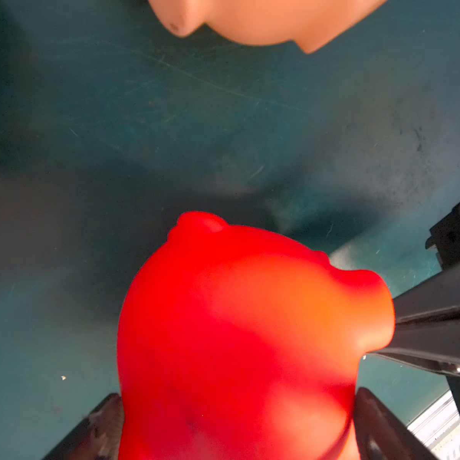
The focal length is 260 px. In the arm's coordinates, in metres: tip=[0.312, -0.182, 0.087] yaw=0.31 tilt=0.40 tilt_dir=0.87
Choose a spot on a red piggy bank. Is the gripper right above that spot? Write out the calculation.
Red piggy bank: pixel (249, 328)
Spot straight below the gripper: (237, 384)
Gap right in the picture ≈ 0.002 m
Gap up in the picture ≈ 0.026 m
Picture right, in the arm's axes = (cos(yaw), sin(yaw)) = (cos(0.31), sin(0.31)) = (0.952, 0.305)
Picture up, in the arm's axes = (-sin(yaw), cos(yaw)) = (-0.305, 0.952)
Move = gap right * picture right + gap up * picture up = 0.002 * (0.952, 0.305) + 0.026 * (-0.305, 0.952) = (-0.006, 0.025) m
New position = tip + move = (0.312, -0.182) + (-0.006, 0.025) = (0.306, -0.157) m
Length of the move = sqrt((-0.006)^2 + 0.025^2) = 0.026 m
Lined up (within 0.02 m)? 0.026 >= 0.02, so no
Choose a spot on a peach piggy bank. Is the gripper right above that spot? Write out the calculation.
Peach piggy bank: pixel (249, 21)
Spot straight below the gripper: (237, 384)
Gap right in the picture ≈ 0.013 m
Gap up in the picture ≈ 0.117 m
Picture right, in the arm's axes = (cos(yaw), sin(yaw)) = (cos(0.31), sin(0.31)) = (0.952, 0.305)
Picture up, in the arm's axes = (-sin(yaw), cos(yaw)) = (-0.305, 0.952)
Move = gap right * picture right + gap up * picture up = 0.013 * (0.952, 0.305) + 0.117 * (-0.305, 0.952) = (-0.023, 0.115) m
New position = tip + move = (0.312, -0.182) + (-0.023, 0.115) = (0.289, -0.067) m
Length of the move = sqrt((-0.023)^2 + 0.115^2) = 0.117 m
Lined up (within 0.02 m)? 0.117 >= 0.02, so no
